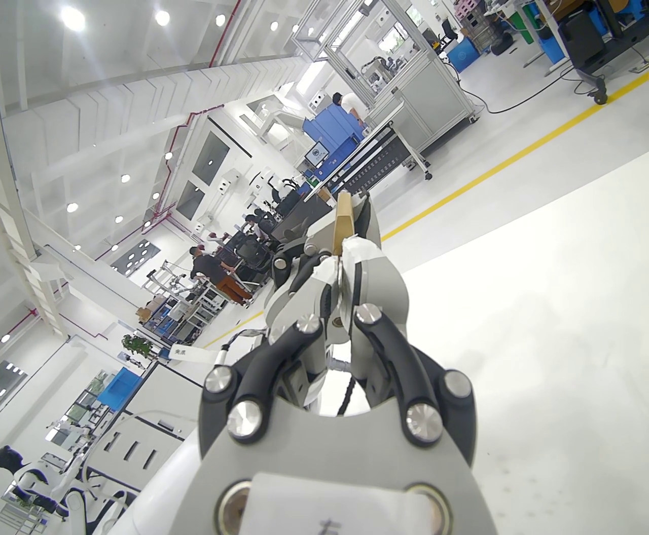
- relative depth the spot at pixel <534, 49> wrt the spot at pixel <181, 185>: -10.4 feet
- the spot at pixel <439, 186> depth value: 7.8 feet
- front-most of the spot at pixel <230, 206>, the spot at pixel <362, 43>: the spot at pixel <362, 43>
